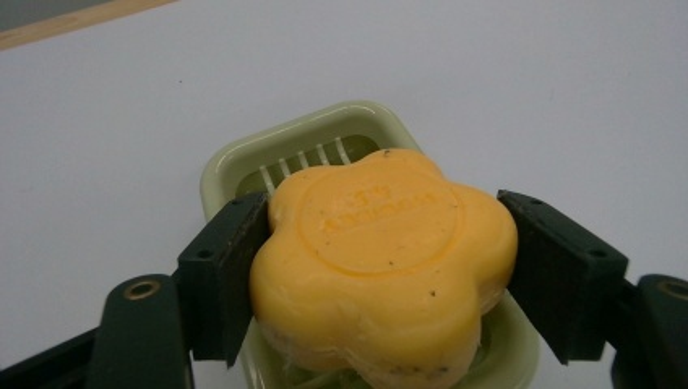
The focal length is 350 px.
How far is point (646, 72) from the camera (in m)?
0.197
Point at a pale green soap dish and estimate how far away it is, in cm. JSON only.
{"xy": [325, 135], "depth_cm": 15.7}
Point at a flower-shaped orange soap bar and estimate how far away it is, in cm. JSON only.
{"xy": [382, 260], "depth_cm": 7.0}
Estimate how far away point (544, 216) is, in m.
0.081
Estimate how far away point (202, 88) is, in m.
0.217
